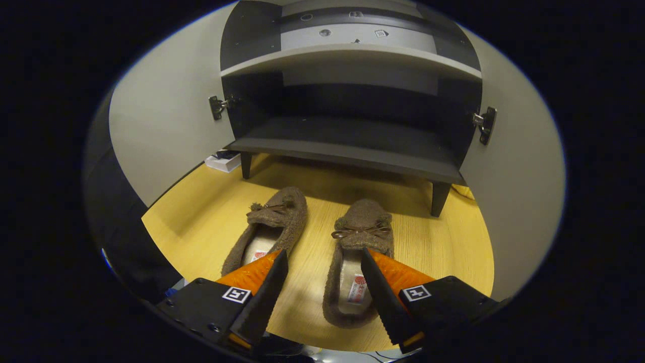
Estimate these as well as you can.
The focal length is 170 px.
> Need depth of the surface at [229, 167] from the camera. (Unit: inches) Roughly is fine.
16
> In terms of distance from the camera, by what margin does the surface at [205, 226] exceed the surface at [442, 174], in inches? Roughly is fine.
3
> Camera distance of the surface at [279, 136], in inches? Roughly is fine.
12
> What's the z-distance of the surface at [263, 220] from the camera, in inches? Roughly is fine.
8
> Estimate the camera's range to the surface at [232, 241]. (Unit: inches) Roughly is fine.
10
